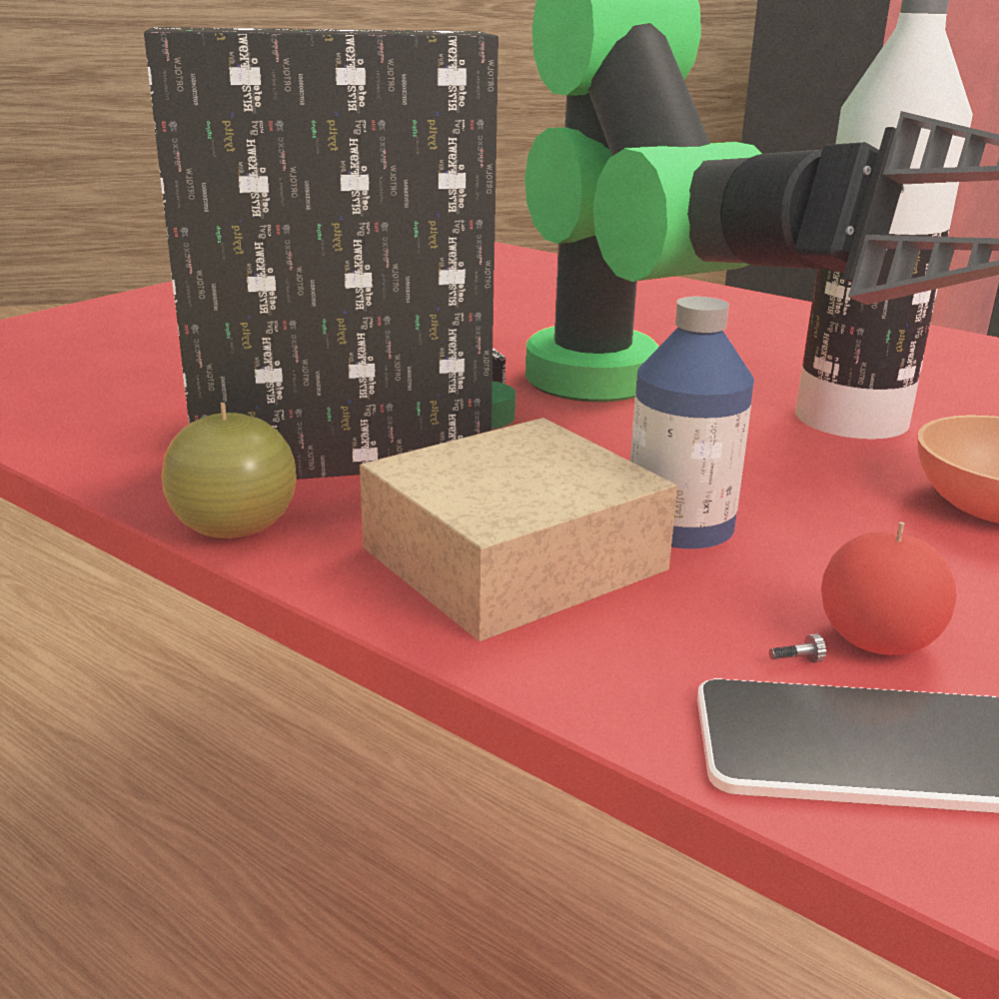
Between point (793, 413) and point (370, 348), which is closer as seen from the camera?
point (370, 348)

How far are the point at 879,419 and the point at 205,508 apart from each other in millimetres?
502

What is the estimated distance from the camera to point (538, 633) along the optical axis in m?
0.561

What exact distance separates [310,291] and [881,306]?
0.408 metres

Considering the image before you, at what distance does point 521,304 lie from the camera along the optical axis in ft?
3.728

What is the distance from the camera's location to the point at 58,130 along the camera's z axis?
3.200 meters

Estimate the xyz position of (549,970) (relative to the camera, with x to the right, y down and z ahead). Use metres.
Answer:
(0.054, 0.506, 1.145)

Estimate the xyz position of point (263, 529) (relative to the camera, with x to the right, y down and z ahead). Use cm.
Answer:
(-14.3, 1.8, 64.4)

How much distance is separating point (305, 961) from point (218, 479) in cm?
74.6

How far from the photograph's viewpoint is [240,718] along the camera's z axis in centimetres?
152.2

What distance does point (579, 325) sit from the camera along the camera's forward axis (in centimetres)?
87.0

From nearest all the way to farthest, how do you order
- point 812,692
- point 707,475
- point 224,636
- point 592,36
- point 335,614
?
point 812,692 < point 335,614 < point 707,475 < point 592,36 < point 224,636

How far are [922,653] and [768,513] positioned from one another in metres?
0.165

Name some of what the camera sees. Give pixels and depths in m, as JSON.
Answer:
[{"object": "box", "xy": [332, 231], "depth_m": 0.661}]

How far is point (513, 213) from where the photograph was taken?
12.158ft

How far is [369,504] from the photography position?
620 mm

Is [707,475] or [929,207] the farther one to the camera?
[929,207]

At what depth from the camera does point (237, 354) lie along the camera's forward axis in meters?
0.681
